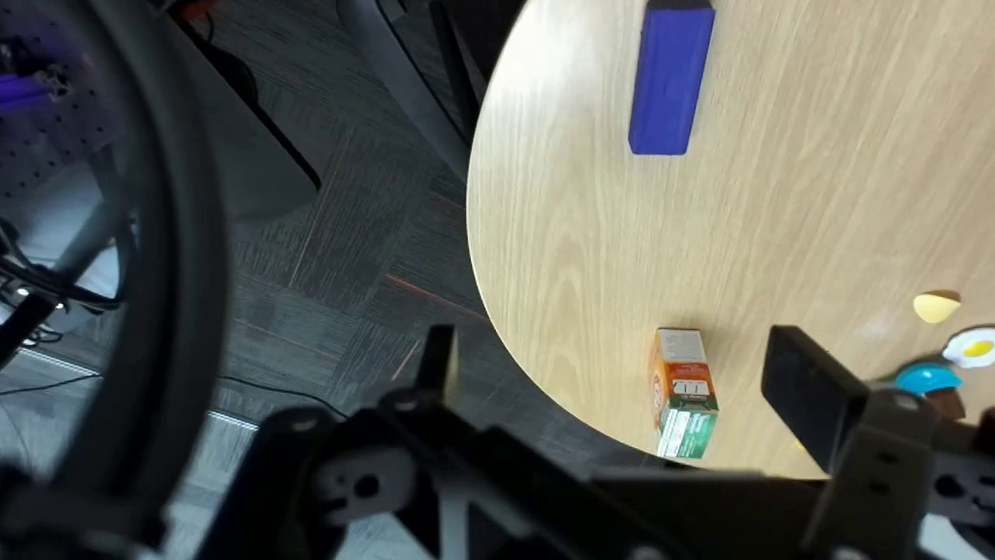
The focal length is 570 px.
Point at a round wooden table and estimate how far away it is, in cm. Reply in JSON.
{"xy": [560, 233], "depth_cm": 60.7}
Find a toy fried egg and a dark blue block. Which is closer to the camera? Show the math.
Toy fried egg: at (972, 348), depth ~ 67.3 cm
Dark blue block: at (670, 86), depth ~ 47.9 cm
Depths: 47.9 < 67.3
Closer: dark blue block
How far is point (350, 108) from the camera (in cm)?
133.2
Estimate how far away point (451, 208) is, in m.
1.502
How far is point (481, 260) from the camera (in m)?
0.630
